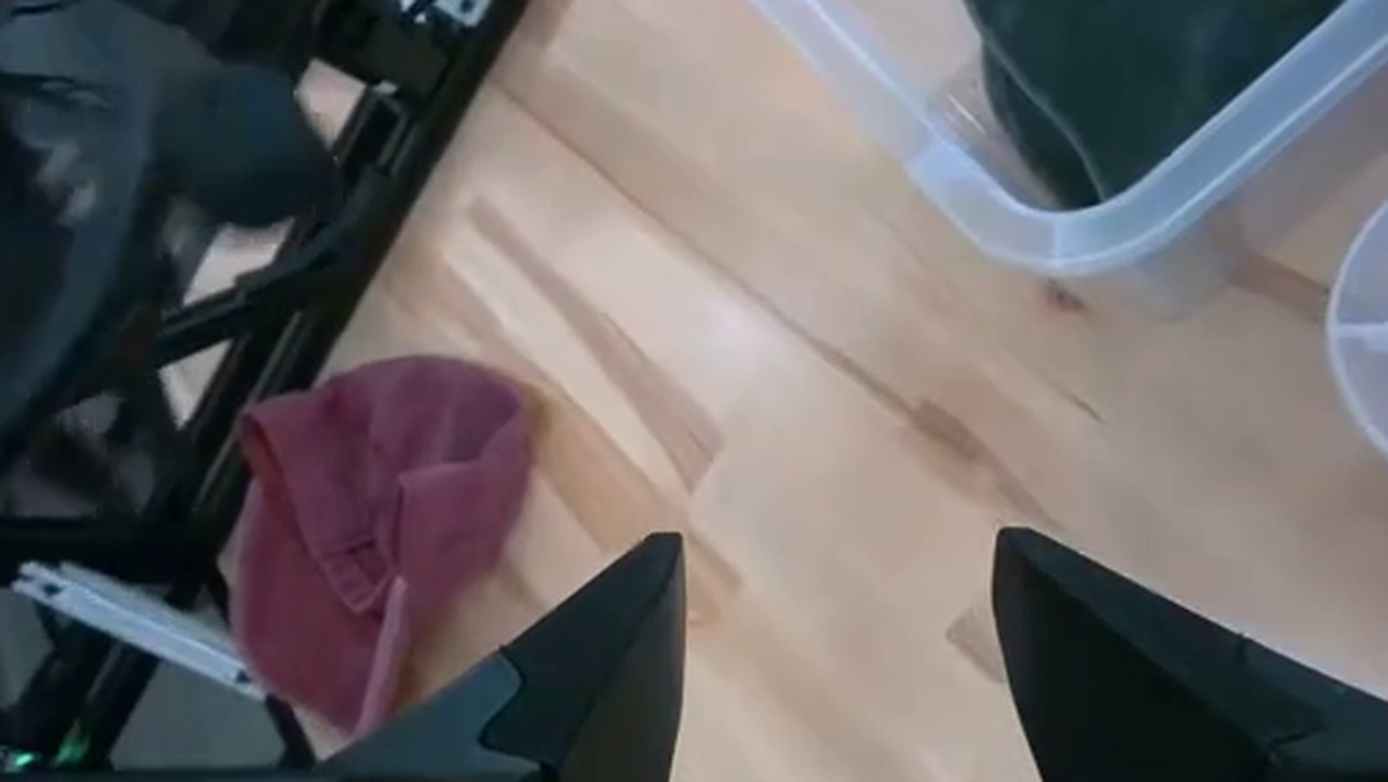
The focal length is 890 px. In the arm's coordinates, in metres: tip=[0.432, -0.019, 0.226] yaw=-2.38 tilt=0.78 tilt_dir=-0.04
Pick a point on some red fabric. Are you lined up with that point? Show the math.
Red fabric: at (426, 498)
Where the gripper would land, going straight down: (1196, 580)
Offset right in the image ≈ -0.311 m
Offset up in the image ≈ 0.038 m
Image right, in the arm's axes = (cos(yaw), sin(yaw)) = (cos(-2.38), sin(-2.38)) = (-0.724, -0.690)
Image up, in the arm's axes = (-sin(yaw), cos(yaw)) = (0.690, -0.724)
Move = offset right × image right + offset up × image up = -0.311 × (-0.724, -0.690) + 0.038 × (0.690, -0.724) = (0.251, 0.187) m
Goal = tip + move = (0.432, -0.019) + (0.251, 0.187) = (0.683, 0.168) m
Distance to move = √(0.251² + 0.187²) = 0.313 m
Lined up (within 0.02 m)? 0.313 ≥ 0.02, so no
